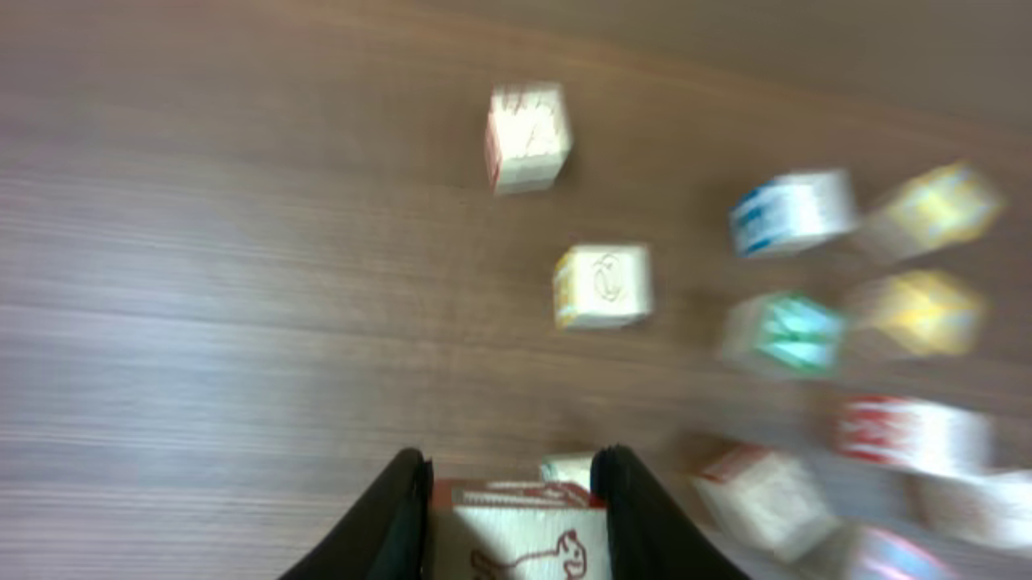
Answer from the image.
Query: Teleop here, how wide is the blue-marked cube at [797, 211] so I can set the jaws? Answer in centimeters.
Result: Roughly 3.9 cm.
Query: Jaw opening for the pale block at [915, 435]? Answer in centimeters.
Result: Close to 3.3 cm.
